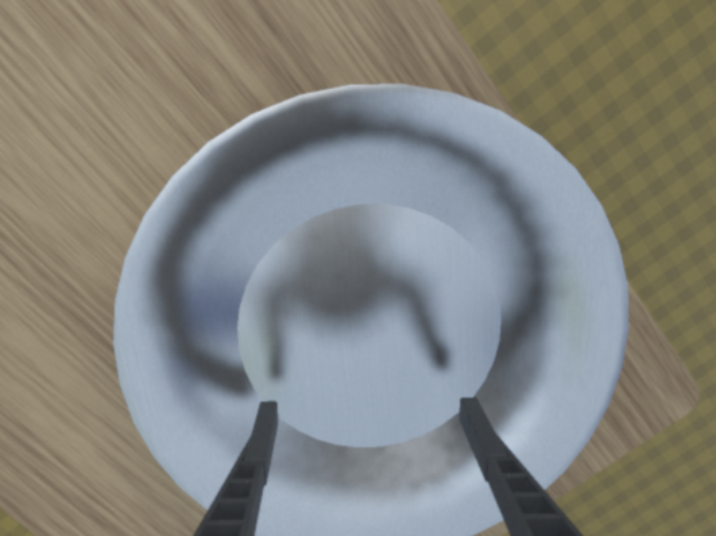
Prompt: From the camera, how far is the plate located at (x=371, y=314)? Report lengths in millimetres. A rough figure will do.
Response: 184

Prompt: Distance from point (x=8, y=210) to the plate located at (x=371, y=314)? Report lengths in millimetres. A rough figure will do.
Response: 133

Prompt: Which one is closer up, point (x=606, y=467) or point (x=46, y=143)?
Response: point (x=46, y=143)

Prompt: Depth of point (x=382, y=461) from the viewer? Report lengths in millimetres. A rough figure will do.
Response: 200

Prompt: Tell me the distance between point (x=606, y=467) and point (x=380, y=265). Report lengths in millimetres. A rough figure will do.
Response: 138

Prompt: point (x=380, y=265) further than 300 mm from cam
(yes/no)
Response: No.

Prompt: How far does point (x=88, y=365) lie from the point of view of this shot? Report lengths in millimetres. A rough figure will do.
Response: 185

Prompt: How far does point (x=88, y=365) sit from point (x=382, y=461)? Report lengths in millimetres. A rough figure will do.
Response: 121

